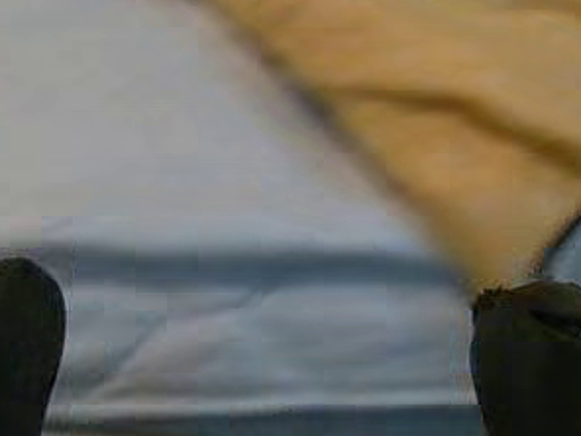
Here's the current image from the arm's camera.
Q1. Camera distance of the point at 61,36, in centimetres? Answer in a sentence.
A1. In camera coordinates, the point at 61,36 has a depth of 50.3cm.

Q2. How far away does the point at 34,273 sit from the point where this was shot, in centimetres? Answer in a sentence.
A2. Seen from the camera, the point at 34,273 lies at a depth of 9.7cm.

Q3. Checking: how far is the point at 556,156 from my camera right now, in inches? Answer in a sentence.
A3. The point at 556,156 has a depth from the camera of 13.7in.

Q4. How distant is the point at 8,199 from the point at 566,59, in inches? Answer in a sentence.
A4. Measured in 3D, the distance from the point at 566,59 to the point at 8,199 is 11.0in.

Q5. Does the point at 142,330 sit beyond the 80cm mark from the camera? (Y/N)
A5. N.

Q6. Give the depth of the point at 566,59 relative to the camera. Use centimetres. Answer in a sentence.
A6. Measured from the camera, the point at 566,59 is 40.4cm away.

